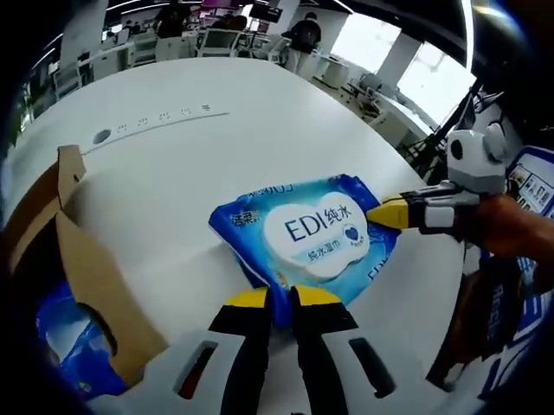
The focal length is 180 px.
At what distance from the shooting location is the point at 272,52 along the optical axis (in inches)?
83.82

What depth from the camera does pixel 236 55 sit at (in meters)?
1.849

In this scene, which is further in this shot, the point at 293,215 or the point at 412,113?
the point at 412,113

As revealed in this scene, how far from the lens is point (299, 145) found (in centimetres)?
30.0

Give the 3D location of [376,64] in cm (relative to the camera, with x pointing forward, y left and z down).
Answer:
(302.1, -225.8, -347.2)

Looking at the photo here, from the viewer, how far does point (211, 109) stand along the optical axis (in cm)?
29.5

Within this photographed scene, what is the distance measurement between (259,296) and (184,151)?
0.700 ft

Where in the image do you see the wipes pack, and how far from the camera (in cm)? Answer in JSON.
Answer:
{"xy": [312, 235], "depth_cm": 13.5}

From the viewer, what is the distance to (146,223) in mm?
148

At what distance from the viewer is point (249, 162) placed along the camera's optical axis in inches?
9.48

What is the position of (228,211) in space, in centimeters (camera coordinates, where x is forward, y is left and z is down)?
(12.1, 3.8, 0.4)

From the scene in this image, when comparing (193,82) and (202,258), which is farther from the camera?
(193,82)

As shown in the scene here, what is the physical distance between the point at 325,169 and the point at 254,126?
0.472ft

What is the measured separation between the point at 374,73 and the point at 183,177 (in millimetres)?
4990

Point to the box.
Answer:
(74, 259)

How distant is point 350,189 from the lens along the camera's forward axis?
19.3 cm

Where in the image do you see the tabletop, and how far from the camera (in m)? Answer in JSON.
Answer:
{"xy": [190, 164], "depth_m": 0.207}

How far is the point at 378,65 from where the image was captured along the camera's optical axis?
2.989 metres

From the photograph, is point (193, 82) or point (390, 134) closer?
point (193, 82)

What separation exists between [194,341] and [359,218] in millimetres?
193
